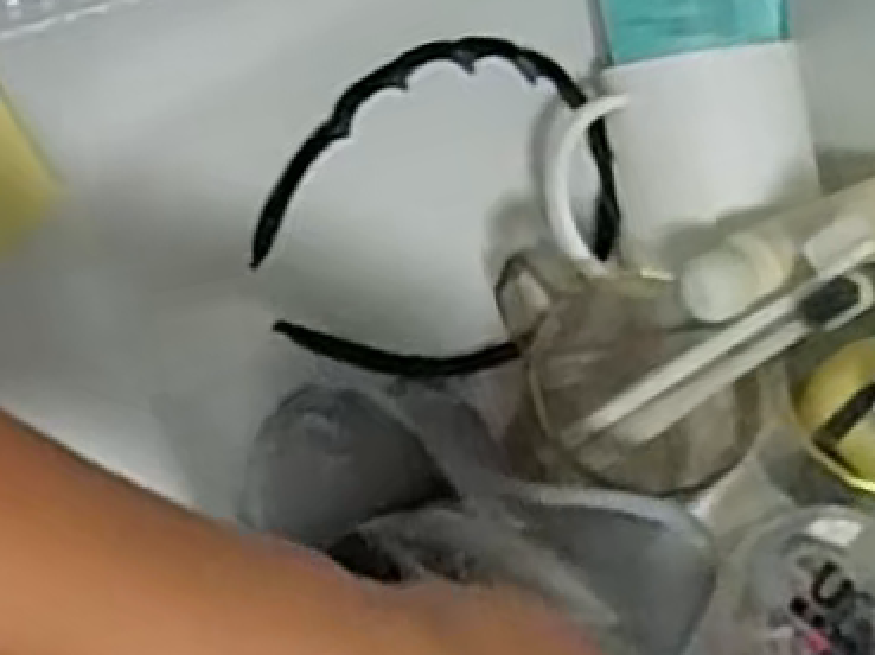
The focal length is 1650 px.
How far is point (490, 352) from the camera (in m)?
0.621
